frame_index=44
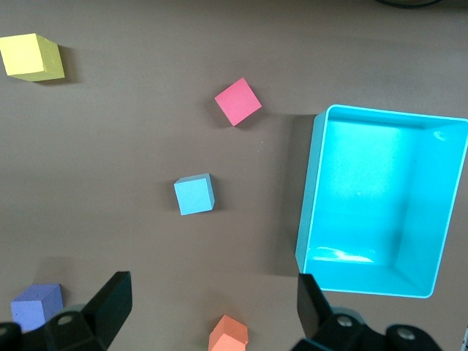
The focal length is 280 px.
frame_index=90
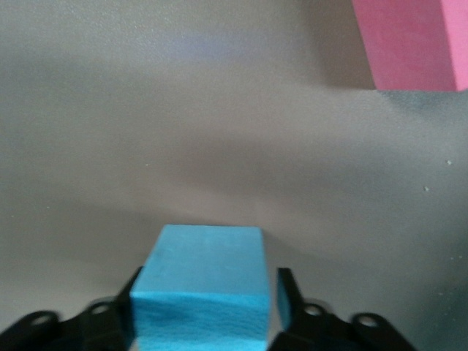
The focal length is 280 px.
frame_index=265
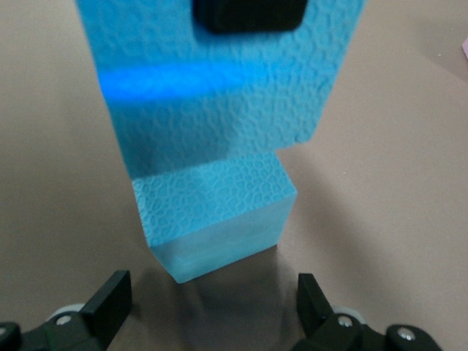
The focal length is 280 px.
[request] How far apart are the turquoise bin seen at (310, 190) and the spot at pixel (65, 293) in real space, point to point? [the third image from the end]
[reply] They're about 0.560 m apart.
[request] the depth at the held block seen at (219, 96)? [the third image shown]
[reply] 0.072 m from the camera.
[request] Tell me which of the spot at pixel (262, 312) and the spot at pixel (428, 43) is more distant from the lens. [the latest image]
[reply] The spot at pixel (428, 43) is further away.
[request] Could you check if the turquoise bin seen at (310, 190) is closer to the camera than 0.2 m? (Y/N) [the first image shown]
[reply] N
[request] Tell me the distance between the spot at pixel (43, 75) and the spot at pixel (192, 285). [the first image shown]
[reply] 0.495 m or so.
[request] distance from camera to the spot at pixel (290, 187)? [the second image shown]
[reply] Maybe 0.168 m.
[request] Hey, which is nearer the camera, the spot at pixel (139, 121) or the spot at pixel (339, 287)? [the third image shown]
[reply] The spot at pixel (139, 121) is closer to the camera.
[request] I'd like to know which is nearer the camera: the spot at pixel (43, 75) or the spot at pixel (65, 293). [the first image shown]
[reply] The spot at pixel (43, 75) is the nearer one.
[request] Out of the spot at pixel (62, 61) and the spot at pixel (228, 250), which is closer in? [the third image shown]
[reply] It looks like the spot at pixel (228, 250) is nearer.
